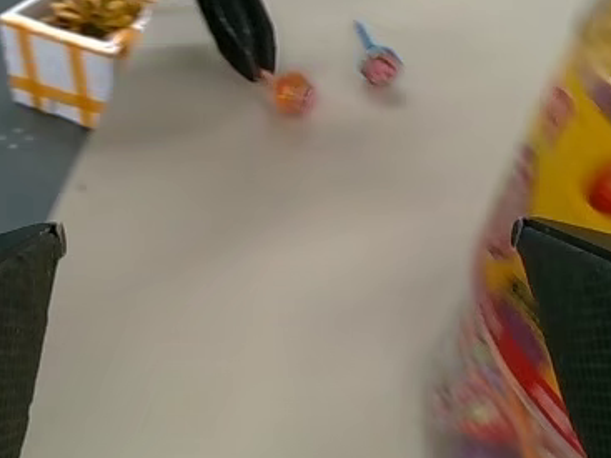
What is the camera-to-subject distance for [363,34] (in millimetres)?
471

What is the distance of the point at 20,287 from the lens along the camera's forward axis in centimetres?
8.1

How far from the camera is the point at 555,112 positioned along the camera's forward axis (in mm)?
162

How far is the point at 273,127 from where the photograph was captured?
39.6 centimetres

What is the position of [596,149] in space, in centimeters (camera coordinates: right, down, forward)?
(6.3, -1.7, 14.5)

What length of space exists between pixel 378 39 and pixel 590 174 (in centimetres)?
35.1

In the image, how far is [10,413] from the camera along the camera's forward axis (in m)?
0.077

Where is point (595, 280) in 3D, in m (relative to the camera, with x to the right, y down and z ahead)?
(0.036, 0.006, 0.084)

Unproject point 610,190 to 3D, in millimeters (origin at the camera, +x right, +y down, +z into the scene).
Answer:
(65, -8, 143)

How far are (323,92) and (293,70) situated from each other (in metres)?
0.031

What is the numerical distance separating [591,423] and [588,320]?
13 mm

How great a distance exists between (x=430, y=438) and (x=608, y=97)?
15.4 centimetres

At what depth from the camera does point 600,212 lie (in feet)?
0.480

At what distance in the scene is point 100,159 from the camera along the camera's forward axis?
35.8 cm

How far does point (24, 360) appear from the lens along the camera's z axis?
83 mm

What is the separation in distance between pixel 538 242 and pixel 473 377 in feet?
0.414

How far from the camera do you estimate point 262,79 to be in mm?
431

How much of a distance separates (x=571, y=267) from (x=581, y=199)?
0.218 ft
